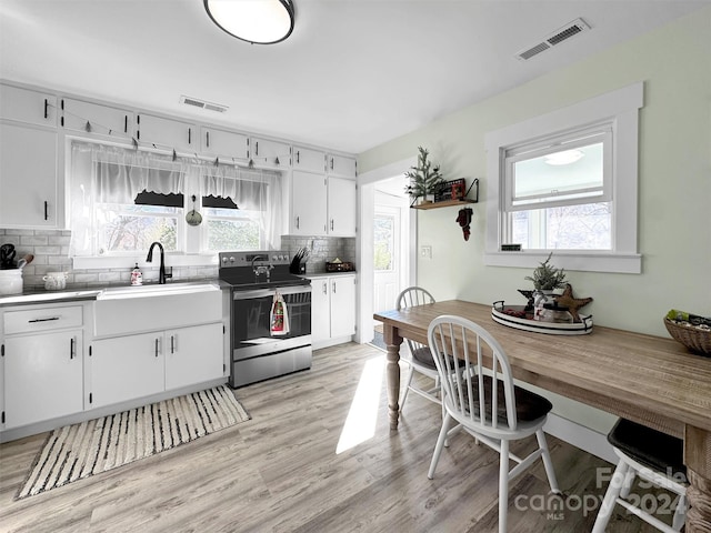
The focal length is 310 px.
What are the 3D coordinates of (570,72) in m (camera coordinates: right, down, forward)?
(1.46, -1.31, 2.12)

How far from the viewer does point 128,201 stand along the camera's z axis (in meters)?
2.95

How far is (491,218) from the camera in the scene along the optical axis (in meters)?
2.58

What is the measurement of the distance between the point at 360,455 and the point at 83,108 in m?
3.43

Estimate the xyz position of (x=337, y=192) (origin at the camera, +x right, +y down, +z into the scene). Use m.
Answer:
(-0.24, -0.95, 4.04)

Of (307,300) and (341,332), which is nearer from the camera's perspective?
(307,300)

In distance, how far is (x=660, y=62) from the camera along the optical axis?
1.76 m

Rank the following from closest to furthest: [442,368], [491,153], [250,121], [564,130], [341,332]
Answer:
1. [442,368]
2. [564,130]
3. [491,153]
4. [250,121]
5. [341,332]

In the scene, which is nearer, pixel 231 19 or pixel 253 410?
pixel 231 19

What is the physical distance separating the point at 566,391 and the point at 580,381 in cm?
15

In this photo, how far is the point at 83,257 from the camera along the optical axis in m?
2.78

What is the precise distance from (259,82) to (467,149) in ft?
5.91

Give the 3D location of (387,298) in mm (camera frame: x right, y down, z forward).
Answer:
(548, 548, 5426)

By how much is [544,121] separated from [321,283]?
267 centimetres

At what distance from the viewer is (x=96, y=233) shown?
285 centimetres

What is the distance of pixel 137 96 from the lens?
8.47ft

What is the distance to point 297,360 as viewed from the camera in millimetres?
3232

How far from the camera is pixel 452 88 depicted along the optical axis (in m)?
2.46

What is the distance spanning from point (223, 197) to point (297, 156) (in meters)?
0.97

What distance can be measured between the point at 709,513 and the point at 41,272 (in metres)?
4.14

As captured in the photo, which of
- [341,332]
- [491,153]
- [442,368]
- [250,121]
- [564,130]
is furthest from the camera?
[341,332]

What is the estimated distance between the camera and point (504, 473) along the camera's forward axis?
4.52 ft

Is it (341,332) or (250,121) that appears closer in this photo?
(250,121)
